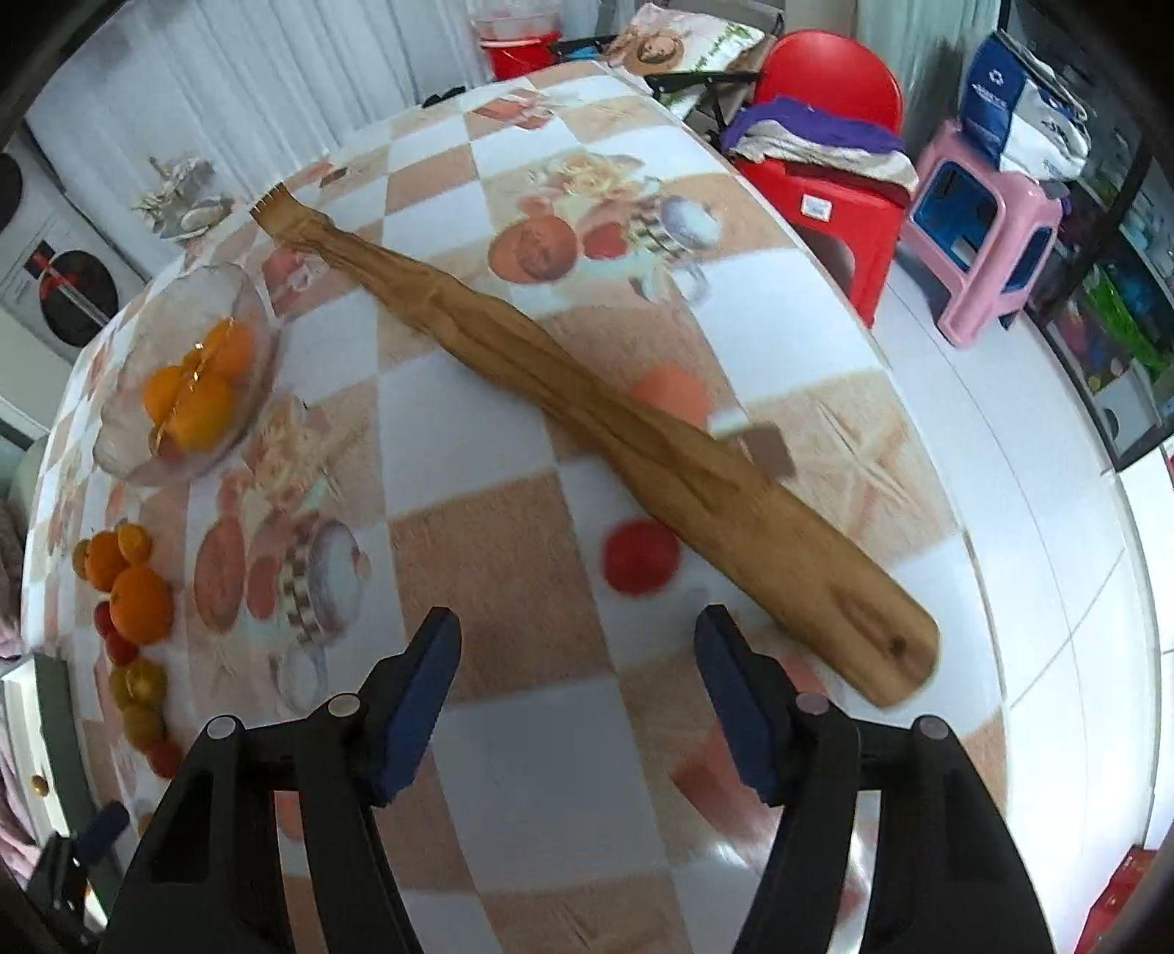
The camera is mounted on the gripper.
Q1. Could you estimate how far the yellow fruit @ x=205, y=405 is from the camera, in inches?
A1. 5.8

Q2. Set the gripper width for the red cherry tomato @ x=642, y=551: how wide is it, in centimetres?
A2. 2.3

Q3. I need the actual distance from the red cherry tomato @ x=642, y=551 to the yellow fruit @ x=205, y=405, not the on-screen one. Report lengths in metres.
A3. 0.195

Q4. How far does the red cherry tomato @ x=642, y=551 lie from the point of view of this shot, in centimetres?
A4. 13.2

